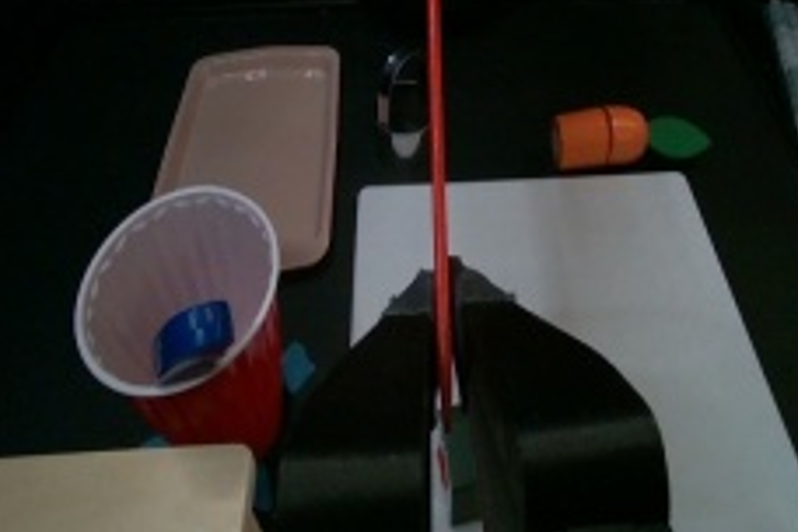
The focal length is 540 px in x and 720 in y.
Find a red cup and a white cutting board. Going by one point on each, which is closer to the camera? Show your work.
Red cup: pixel (190, 246), depth ~ 31.8 cm
White cutting board: pixel (628, 267), depth ~ 39.6 cm
Depths: 31.8 < 39.6
Closer to the camera: red cup
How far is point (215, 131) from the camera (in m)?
0.482
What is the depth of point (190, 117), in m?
0.486
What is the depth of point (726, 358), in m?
0.356
